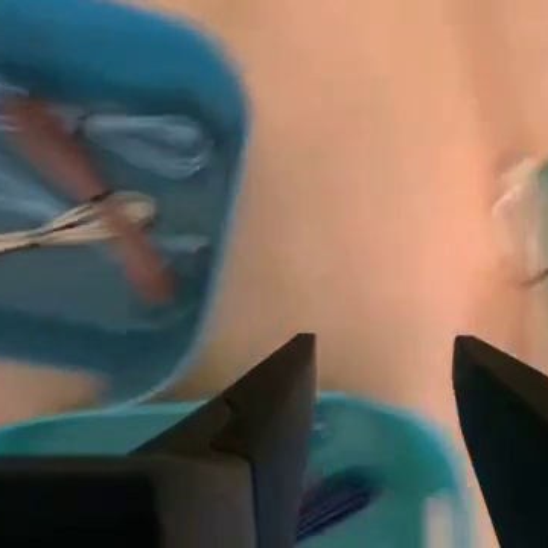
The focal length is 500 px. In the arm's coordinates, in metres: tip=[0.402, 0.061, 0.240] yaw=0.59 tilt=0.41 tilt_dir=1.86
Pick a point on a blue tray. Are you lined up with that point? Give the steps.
Blue tray: at (38, 306)
Spot straight below the gripper: (313, 307)
Offset right in the image ≈ -0.186 m
Offset up in the image ≈ 0.001 m
Image right, in the arm's axes = (cos(yaw), sin(yaw)) = (cos(0.59), sin(0.59)) = (0.831, 0.556)
Image up, in the arm's axes = (-sin(yaw), cos(yaw)) = (-0.556, 0.831)
Move = offset right × image right + offset up × image up = -0.186 × (0.831, 0.556) + 0.001 × (-0.556, 0.831) = (-0.155, -0.103) m
Goal = tip + move = (0.402, 0.061) + (-0.155, -0.103) = (0.247, -0.042) m
Length of the move = √((-0.155)² + (-0.103)²) = 0.186 m
Lined up (within 0.02 m)? 0.186 ≥ 0.02, so no
